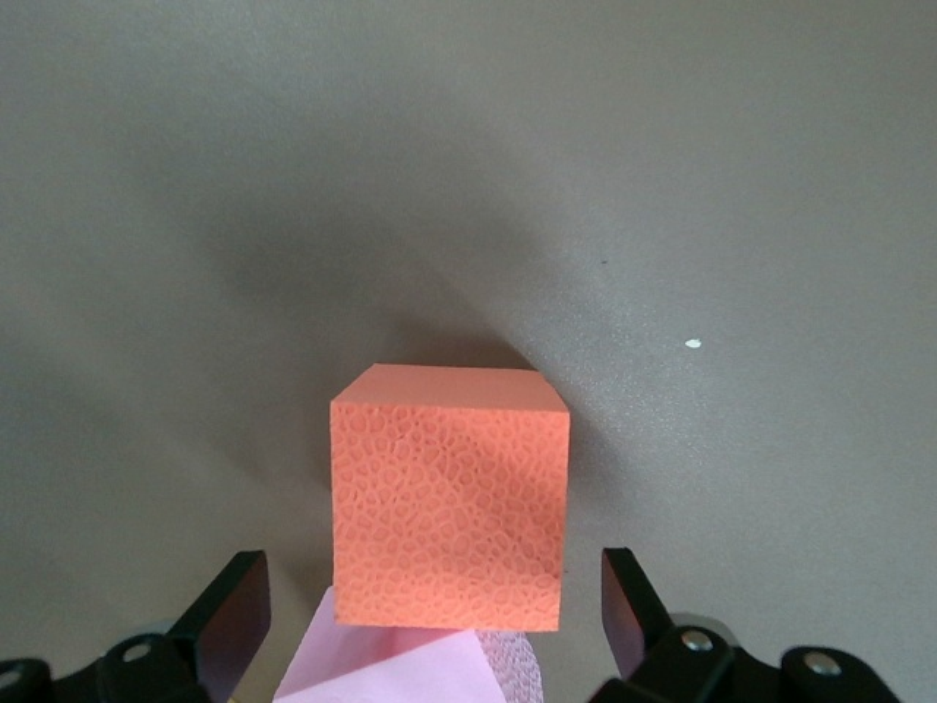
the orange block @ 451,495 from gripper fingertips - 38 mm
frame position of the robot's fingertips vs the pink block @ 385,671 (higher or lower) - Higher
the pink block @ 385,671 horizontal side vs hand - Left
